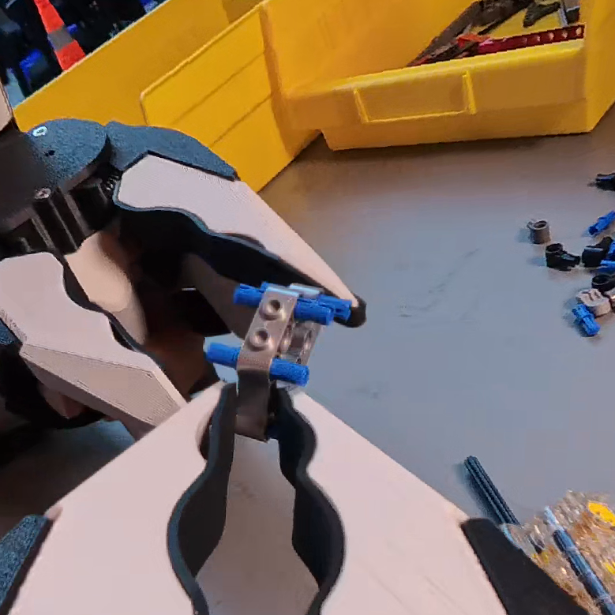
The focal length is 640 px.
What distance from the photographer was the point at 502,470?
22.3 cm

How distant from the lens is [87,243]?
0.231m

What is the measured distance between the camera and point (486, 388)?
25.9cm

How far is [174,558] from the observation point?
0.267 ft

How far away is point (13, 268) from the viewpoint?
0.200 metres
